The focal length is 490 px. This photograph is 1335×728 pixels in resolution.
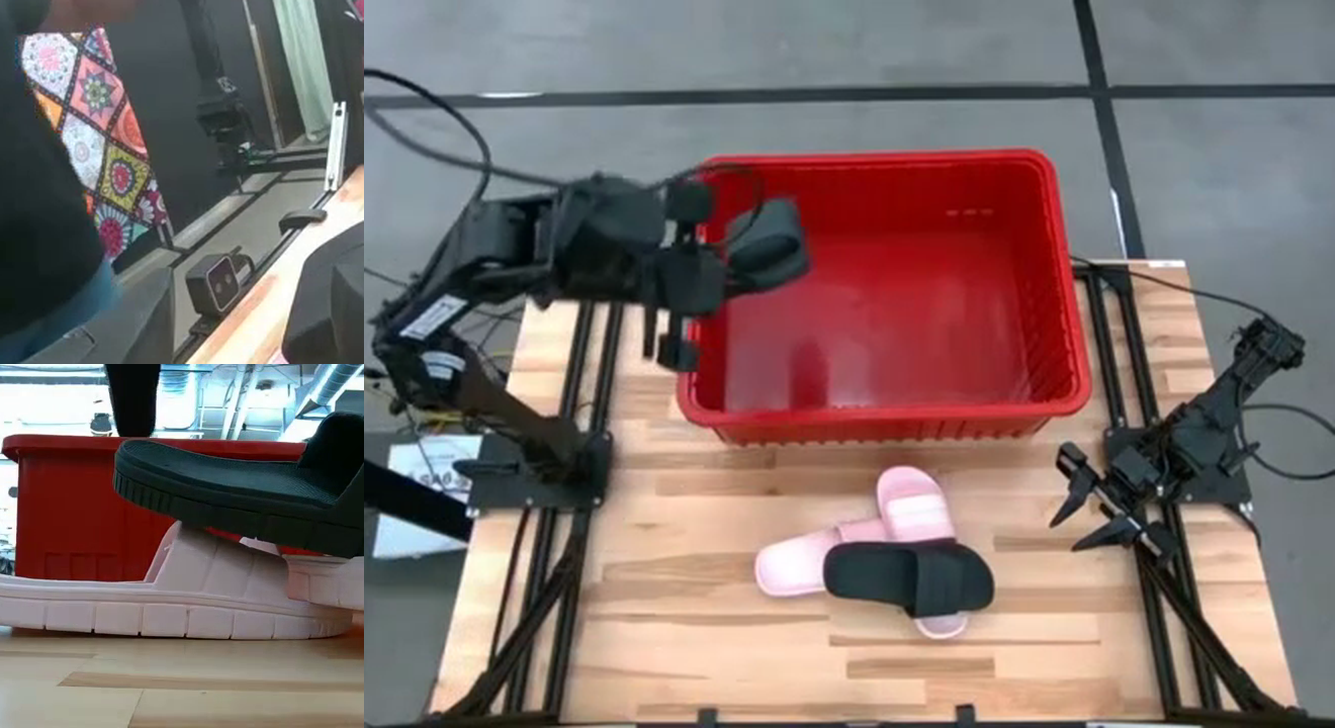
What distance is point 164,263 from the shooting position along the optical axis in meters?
2.883

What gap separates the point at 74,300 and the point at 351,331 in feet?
1.787

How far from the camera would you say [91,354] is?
0.213 feet

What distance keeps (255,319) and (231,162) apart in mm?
537

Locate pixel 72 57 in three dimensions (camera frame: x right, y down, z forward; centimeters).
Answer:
(-56.6, -64.6, 258.9)

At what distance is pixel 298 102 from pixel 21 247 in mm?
3421

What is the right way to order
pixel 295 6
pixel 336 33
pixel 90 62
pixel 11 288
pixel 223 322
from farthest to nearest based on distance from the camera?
pixel 295 6 → pixel 90 62 → pixel 336 33 → pixel 11 288 → pixel 223 322

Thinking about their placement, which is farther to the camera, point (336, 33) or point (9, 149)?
point (336, 33)

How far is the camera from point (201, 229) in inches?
128.17

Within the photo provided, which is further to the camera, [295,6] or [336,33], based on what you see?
[295,6]

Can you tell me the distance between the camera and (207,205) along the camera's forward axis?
3.336 m

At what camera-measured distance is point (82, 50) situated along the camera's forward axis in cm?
263.7

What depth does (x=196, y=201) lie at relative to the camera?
10.701 ft

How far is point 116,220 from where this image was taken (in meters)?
2.726

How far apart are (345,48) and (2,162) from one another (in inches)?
20.99

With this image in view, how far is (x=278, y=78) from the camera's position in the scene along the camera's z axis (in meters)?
3.613

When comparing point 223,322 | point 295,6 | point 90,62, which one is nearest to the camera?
point 223,322

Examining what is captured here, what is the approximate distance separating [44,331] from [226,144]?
51.4 centimetres

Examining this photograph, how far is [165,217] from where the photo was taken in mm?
3023

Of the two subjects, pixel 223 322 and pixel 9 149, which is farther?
pixel 9 149

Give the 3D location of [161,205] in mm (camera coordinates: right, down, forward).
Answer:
(-123, 148, 2976)

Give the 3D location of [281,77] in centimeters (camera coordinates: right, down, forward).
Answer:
(74.3, -78.2, 362.4)

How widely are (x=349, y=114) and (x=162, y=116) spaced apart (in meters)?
2.334
